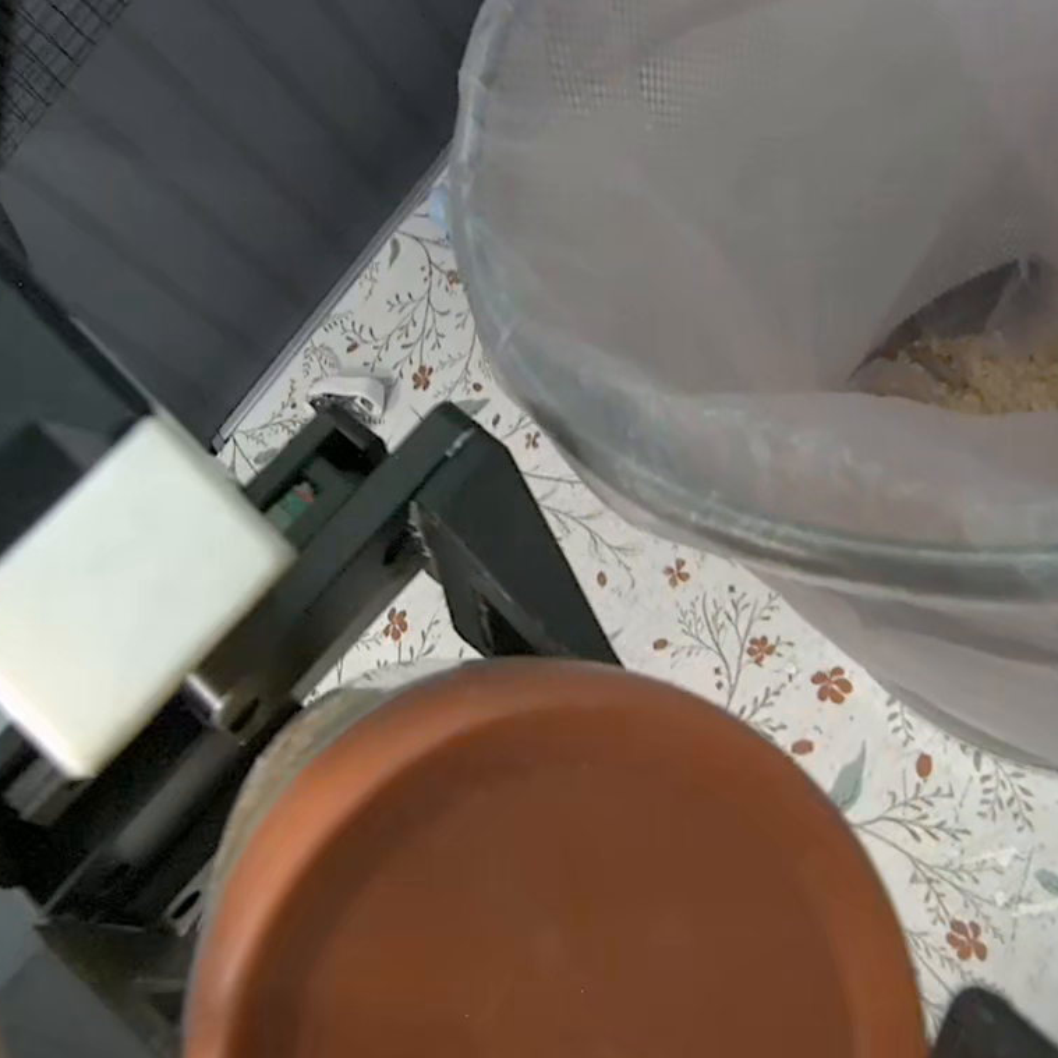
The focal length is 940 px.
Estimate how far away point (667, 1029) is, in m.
0.089
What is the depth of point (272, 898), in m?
0.081
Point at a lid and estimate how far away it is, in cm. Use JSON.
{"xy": [556, 1050], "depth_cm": 8.7}
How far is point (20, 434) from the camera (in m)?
0.092
